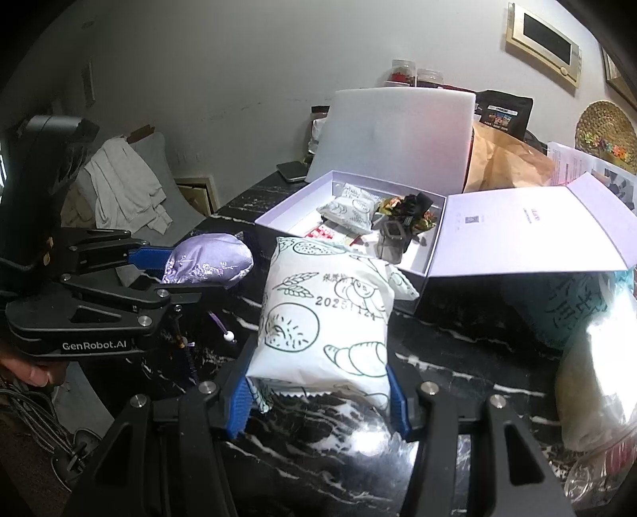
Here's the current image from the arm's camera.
Is point x=371, y=119 farther from the camera than point x=155, y=224, or is it the other way around?
Point x=155, y=224 is the farther one.
Ranking point x=362, y=243 and point x=398, y=176 by distance from the camera, which comes out farther?
Point x=398, y=176 lies farther out.
Give me the difference in range between point x=210, y=159 and point x=395, y=317, the first being farther. (Unit: centimeters) Roughly is fine.
Around 58 centimetres deeper.
At what distance from the camera does point x=468, y=191 appear in centimeters? Roughly is fine.
Looks like 32 centimetres.
